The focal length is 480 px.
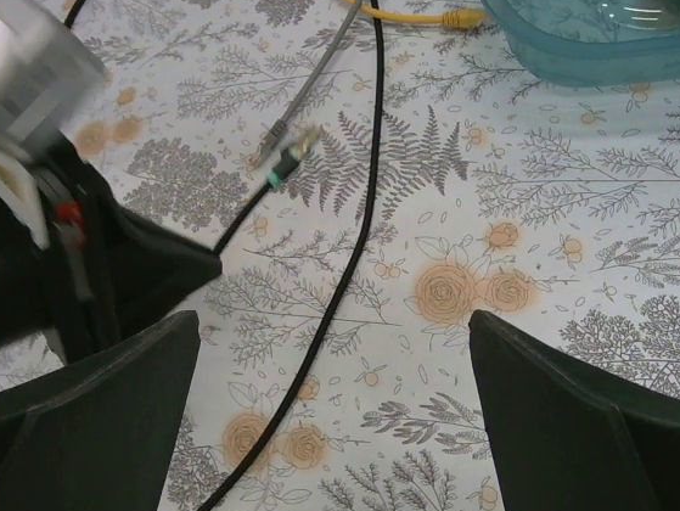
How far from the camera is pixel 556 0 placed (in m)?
0.38

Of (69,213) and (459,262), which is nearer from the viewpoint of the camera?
(69,213)

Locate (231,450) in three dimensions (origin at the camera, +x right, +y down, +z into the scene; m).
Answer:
(-0.076, 0.137, 0.331)

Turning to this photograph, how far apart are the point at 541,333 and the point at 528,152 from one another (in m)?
0.13

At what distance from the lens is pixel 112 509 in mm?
93

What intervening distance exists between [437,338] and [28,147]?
0.25m

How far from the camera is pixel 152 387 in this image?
0.11 meters

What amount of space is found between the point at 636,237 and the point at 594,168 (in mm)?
55

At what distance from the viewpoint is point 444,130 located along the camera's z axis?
14.38 inches

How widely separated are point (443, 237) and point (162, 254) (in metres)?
0.19

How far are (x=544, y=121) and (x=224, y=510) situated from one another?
354mm

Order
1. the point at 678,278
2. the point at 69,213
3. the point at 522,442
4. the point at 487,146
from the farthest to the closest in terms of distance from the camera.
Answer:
the point at 487,146
the point at 678,278
the point at 69,213
the point at 522,442

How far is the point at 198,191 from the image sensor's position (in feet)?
1.33

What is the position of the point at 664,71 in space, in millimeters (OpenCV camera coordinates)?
(211, -120, 310)

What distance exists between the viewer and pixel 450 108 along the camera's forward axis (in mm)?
370

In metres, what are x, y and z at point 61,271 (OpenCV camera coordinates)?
(-0.105, 0.006, 0.179)

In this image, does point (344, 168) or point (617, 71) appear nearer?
point (617, 71)

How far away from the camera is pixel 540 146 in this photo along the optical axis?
1.122 feet

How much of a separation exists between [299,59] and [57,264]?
0.31 meters

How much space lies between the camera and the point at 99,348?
20.4 centimetres

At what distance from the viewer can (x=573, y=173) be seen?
33.0 centimetres

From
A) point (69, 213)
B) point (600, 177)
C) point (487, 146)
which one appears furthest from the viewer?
point (487, 146)
